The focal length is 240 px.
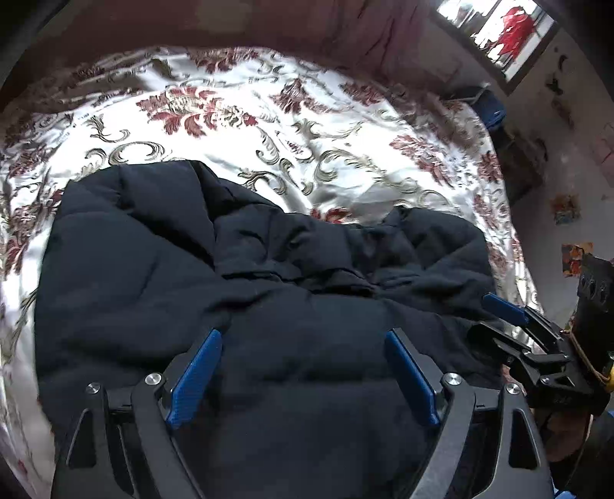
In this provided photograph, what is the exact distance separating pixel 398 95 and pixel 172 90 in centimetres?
76.0

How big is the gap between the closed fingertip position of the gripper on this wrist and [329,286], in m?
0.072

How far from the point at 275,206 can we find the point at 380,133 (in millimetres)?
307

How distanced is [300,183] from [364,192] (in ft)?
0.317

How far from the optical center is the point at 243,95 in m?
0.331

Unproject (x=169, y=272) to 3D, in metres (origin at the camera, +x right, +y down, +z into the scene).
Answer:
(-0.076, 0.004, 0.120)

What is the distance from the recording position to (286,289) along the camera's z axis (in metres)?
0.155

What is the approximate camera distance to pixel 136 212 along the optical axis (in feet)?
0.440

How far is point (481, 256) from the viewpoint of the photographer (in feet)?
0.786

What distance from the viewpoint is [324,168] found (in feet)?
1.110

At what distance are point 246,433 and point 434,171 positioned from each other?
46.5 cm

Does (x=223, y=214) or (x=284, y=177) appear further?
(x=284, y=177)

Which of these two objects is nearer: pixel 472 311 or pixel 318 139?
pixel 472 311

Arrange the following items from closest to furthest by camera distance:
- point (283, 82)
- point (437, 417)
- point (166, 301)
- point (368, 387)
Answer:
point (437, 417) → point (166, 301) → point (368, 387) → point (283, 82)

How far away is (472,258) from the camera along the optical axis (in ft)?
0.788

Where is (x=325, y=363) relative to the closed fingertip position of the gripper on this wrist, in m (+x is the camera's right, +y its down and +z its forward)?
(0.014, 0.025, 0.006)

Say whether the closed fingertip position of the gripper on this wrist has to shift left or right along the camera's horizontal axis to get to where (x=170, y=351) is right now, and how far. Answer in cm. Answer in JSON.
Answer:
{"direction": "left", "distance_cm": 6.0}

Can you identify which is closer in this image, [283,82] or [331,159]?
[331,159]

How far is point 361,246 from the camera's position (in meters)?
0.255

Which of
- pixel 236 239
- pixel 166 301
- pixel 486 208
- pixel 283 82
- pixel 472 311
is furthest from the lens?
pixel 486 208

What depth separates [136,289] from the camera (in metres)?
0.100

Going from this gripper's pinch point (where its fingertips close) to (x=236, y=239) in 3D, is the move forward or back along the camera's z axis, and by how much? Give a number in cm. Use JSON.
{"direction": "forward", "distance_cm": 5.0}

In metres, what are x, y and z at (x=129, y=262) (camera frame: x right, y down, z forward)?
(-0.096, -0.002, 0.106)

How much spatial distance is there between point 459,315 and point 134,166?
1.151 ft

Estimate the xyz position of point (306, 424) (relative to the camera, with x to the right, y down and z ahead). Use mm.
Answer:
(2, 86, 107)

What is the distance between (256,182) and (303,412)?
25.5cm

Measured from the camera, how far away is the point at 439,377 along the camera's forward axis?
6.8 centimetres
